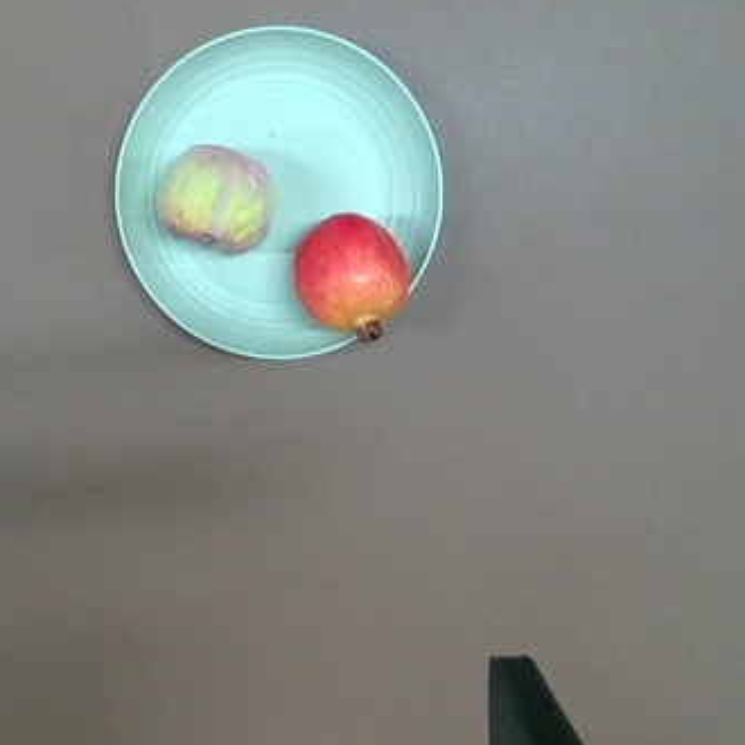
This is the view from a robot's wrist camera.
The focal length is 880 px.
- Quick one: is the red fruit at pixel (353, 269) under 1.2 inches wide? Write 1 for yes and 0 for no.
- 0
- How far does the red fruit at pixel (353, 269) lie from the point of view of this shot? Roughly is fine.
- The red fruit at pixel (353, 269) appears at a camera distance of 22 inches.
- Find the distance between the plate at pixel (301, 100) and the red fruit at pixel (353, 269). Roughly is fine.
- The plate at pixel (301, 100) and the red fruit at pixel (353, 269) are 5 inches apart.
